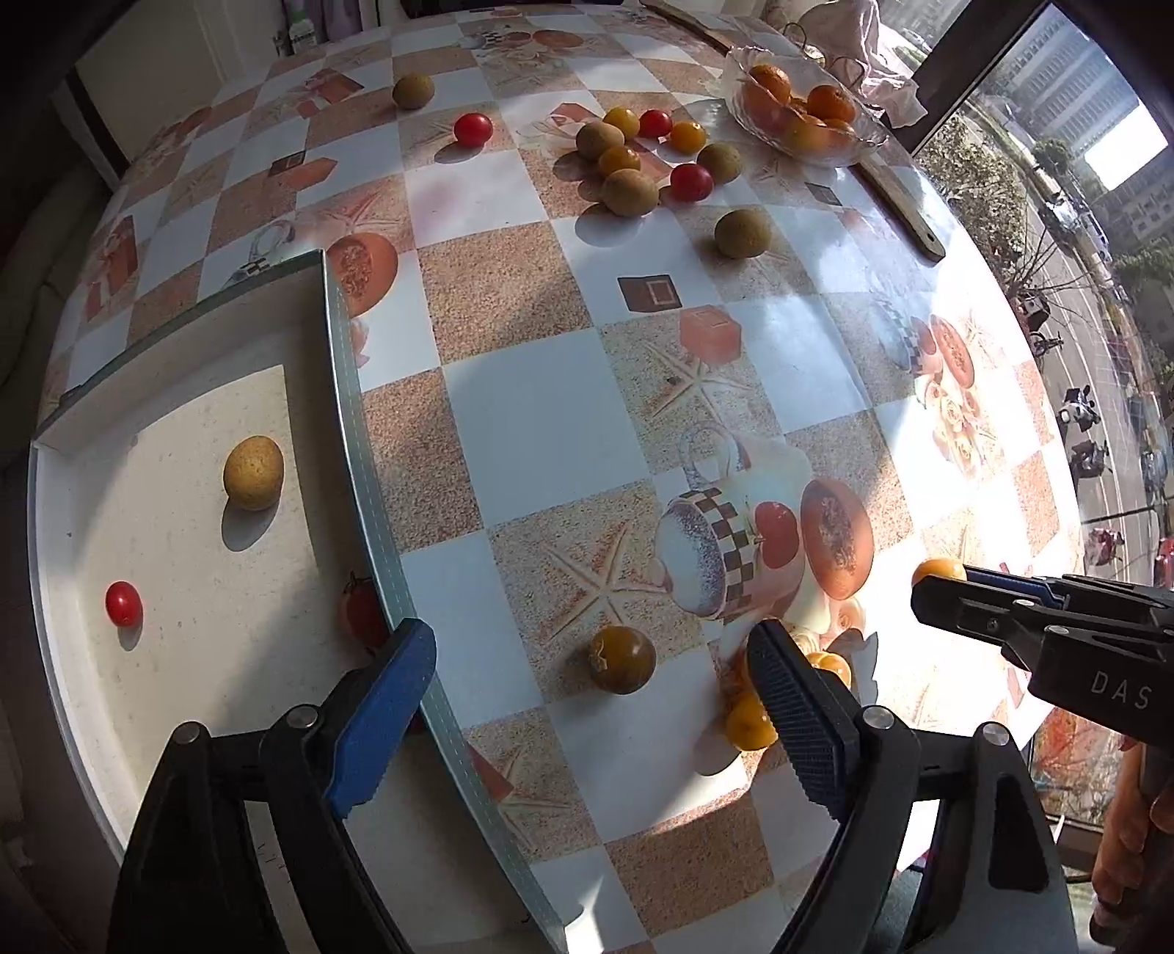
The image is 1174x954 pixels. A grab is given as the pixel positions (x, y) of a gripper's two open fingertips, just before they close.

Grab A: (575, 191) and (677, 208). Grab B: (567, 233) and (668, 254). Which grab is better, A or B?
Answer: A

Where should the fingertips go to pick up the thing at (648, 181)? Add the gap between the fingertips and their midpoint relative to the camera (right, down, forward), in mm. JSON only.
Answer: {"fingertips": [[562, 197], [688, 215]], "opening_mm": 63, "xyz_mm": [18, -144, 186]}

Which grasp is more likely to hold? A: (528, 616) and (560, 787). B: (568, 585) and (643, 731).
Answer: B

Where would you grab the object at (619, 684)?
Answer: [[575, 706], [658, 608]]

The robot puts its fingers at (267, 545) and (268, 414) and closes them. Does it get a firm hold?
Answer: Yes

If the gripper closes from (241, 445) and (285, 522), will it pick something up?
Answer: Yes

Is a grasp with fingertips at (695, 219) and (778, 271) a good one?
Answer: Yes

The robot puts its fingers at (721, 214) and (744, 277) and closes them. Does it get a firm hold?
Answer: Yes

